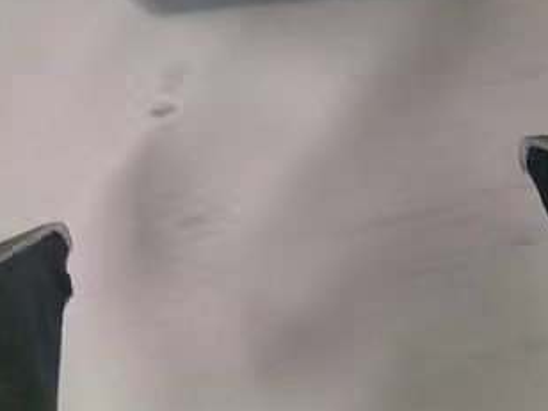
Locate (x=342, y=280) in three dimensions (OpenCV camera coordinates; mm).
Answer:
(11, 12, 116)

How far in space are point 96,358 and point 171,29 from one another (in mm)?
62

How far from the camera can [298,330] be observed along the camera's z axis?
4.59 inches

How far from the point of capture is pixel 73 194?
0.422 ft

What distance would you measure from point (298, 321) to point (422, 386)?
22mm

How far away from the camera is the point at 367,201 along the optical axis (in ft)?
0.386

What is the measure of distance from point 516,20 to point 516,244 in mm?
38

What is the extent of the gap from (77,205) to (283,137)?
40 millimetres

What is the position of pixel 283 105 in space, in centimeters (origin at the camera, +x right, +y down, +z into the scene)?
(0.2, -1.8, 12.4)

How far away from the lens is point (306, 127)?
12.3cm

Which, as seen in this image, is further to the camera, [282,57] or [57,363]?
[282,57]

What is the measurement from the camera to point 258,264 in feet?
0.394

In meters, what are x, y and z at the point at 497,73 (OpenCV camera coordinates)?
(0.037, -0.022, 0.116)

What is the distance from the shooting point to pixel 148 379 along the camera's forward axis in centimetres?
11.9

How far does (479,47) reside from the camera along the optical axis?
0.385ft

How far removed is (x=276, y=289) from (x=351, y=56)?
0.043 metres

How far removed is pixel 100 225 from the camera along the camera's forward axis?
0.127 meters

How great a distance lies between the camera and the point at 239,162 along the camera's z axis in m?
0.124

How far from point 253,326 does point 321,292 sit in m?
0.013
